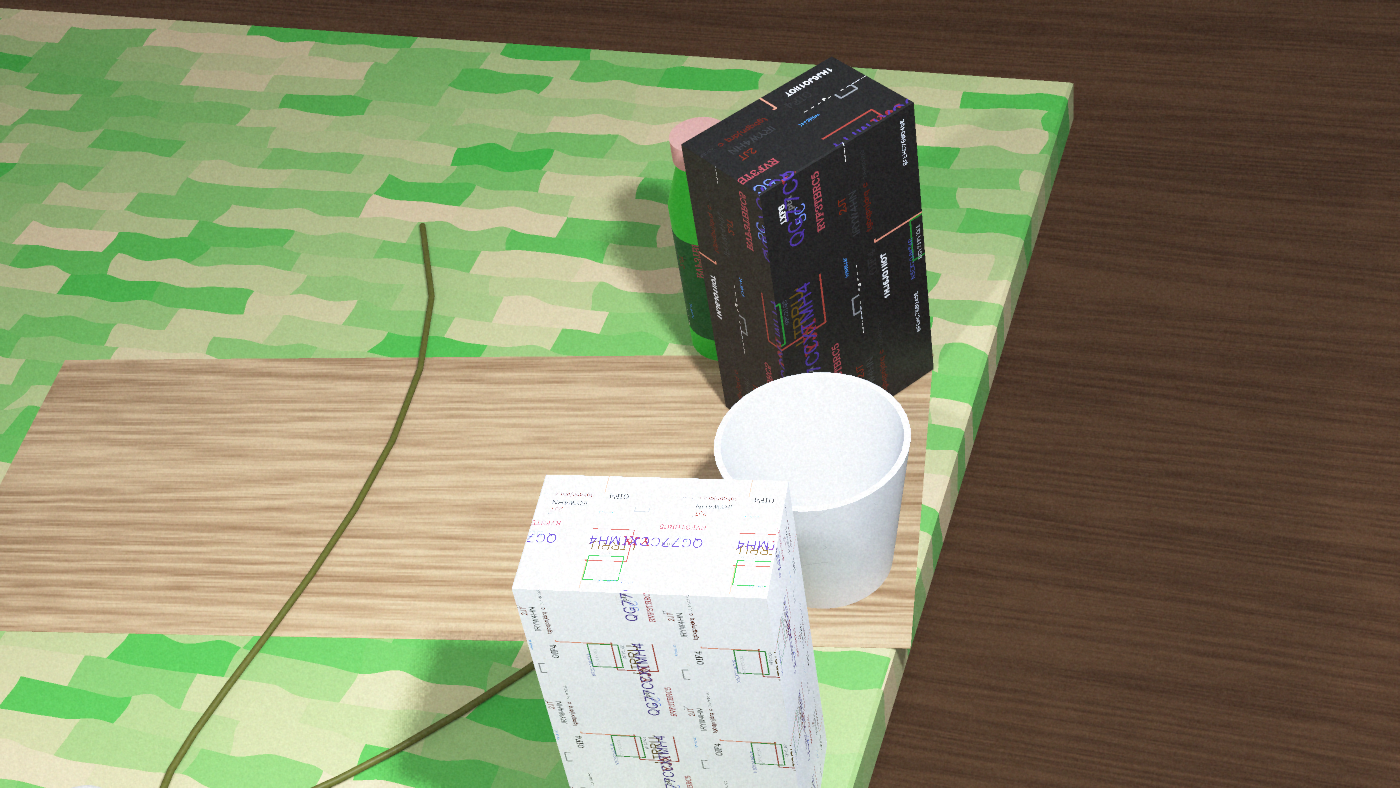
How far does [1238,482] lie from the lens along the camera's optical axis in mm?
1847

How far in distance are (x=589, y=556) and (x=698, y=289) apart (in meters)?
0.321

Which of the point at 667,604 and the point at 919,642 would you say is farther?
the point at 919,642

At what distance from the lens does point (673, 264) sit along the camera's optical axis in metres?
1.184

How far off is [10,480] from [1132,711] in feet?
3.086

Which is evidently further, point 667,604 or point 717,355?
point 717,355

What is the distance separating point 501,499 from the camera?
106.3 centimetres

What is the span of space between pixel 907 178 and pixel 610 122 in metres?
0.342

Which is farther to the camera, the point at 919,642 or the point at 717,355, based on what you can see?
the point at 919,642

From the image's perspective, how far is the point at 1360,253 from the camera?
204.8 centimetres

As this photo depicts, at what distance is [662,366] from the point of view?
3.679 ft

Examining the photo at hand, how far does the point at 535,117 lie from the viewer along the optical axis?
1.311 m

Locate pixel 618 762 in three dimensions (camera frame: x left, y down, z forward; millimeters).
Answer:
(34, 152, 853)

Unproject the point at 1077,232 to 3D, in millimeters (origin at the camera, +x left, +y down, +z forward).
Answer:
(-390, -167, 2129)

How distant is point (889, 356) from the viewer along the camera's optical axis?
106.0 centimetres

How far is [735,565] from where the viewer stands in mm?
777

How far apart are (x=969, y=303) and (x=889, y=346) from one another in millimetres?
90
